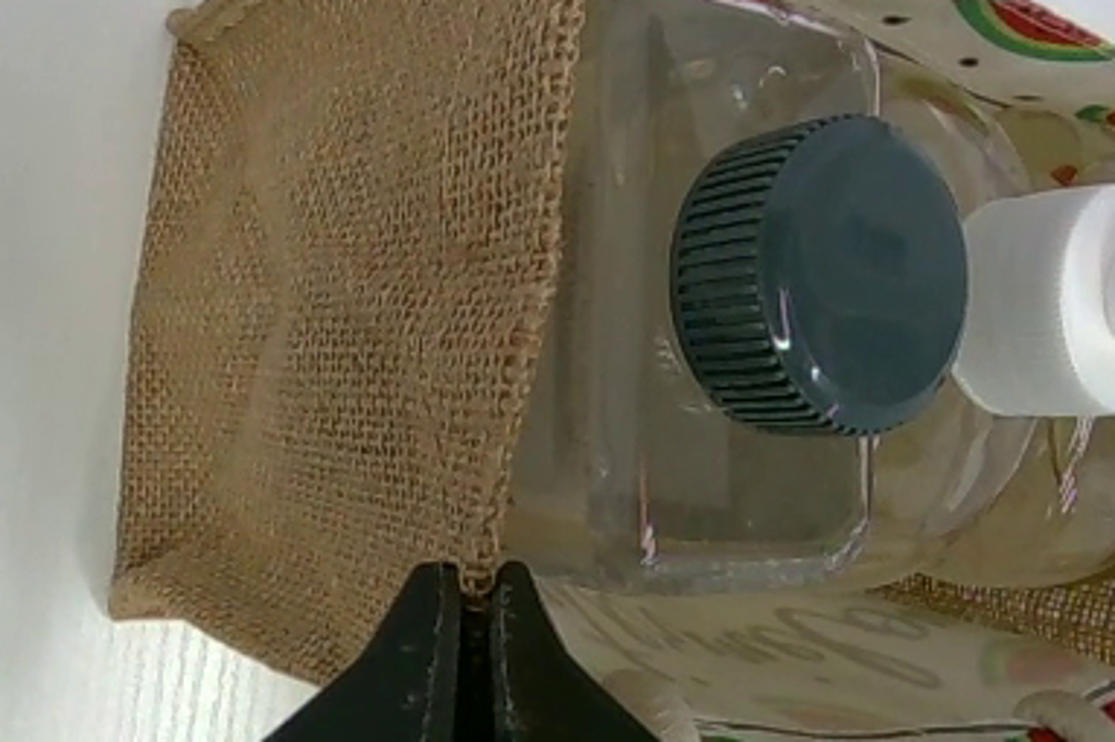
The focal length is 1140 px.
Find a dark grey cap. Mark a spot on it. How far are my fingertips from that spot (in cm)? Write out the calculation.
Where the fingertips would meet: at (470, 593), depth ~ 14.9 cm
Dark grey cap: at (819, 277), depth ~ 12.2 cm
Ahead = object depth - fingertip depth = 12.2 - 14.9 = -2.7 cm
Right of the fingertips ~ 3.7 cm
Down from the fingertips ~ -3.7 cm
Straight-line distance = sqrt(ahead**2 + right**2 + down**2) = sqrt((-2.7)**2 + 3.7**2 + (-3.7)**2) = 5.9 cm
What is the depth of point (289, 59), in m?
0.205
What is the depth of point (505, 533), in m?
0.142
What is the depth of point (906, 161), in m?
0.127
